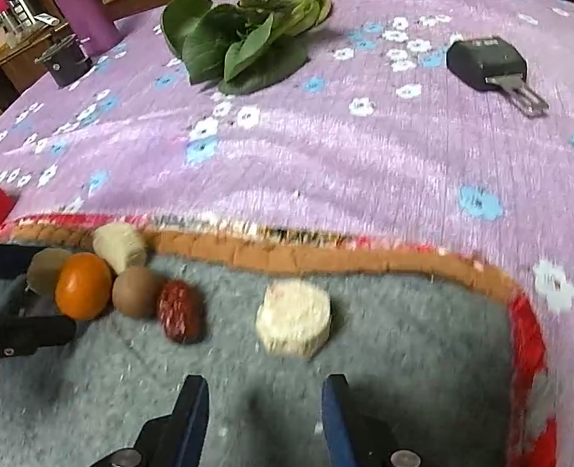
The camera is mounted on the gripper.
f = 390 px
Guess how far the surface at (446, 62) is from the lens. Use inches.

10.3 inches

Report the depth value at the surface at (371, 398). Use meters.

0.128 meters

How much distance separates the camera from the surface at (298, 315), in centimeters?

13.7 centimeters

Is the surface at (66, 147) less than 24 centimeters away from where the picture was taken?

No

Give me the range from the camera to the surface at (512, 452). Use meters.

0.100 meters

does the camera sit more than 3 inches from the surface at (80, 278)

Yes

